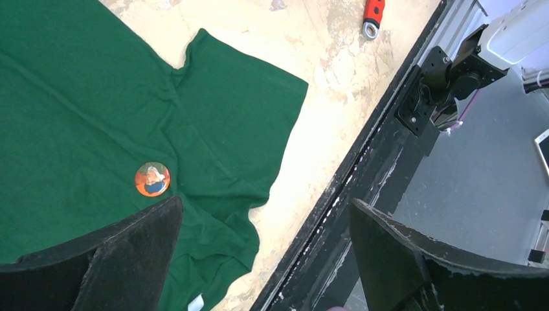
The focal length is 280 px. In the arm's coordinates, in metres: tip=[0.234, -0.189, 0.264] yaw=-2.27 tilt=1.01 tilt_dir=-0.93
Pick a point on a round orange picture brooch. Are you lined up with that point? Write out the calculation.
Round orange picture brooch: at (153, 173)
Going straight down, the gripper lands at: (207, 196)
Offset right in the image ≈ -0.069 m
Offset up in the image ≈ 0.029 m
Image right, in the arm's axes = (cos(yaw), sin(yaw)) = (cos(-2.27), sin(-2.27)) = (-0.644, -0.765)
Image up, in the arm's axes = (-sin(yaw), cos(yaw)) = (0.765, -0.644)
Move = offset right · image right + offset up · image up = -0.069 · (-0.644, -0.765) + 0.029 · (0.765, -0.644) = (0.067, 0.034) m
Goal = tip + move = (0.234, -0.189) + (0.067, 0.034) = (0.301, -0.155) m
Length of the move = √(0.067² + 0.034²) = 0.075 m
Lined up (within 0.02 m)? 0.075 ≥ 0.02, so no
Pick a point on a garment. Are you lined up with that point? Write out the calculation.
Garment: at (105, 111)
Going straight down, the gripper lands at: (207, 196)
Offset right in the image ≈ -0.127 m
Offset up in the image ≈ 0.103 m
Image right, in the arm's axes = (cos(yaw), sin(yaw)) = (cos(-2.27), sin(-2.27)) = (-0.644, -0.765)
Image up, in the arm's axes = (-sin(yaw), cos(yaw)) = (0.765, -0.644)
Move = offset right · image right + offset up · image up = -0.127 · (-0.644, -0.765) + 0.103 · (0.765, -0.644) = (0.161, 0.031) m
Goal = tip + move = (0.234, -0.189) + (0.161, 0.031) = (0.395, -0.158) m
Length of the move = √(0.161² + 0.031²) = 0.164 m
Lined up (within 0.02 m)? 0.164 ≥ 0.02, so no
